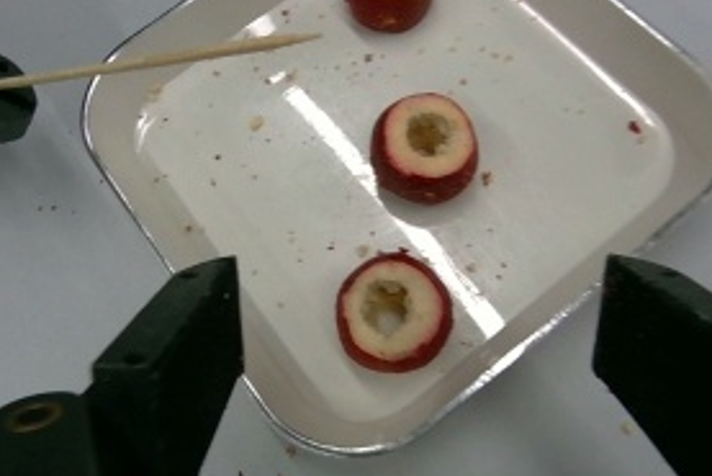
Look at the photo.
Measure the width of the cored red fruit @ [394, 310] from the image.
(1) 2.8 centimetres
(2) 1.4 centimetres
(3) 5.6 centimetres
1
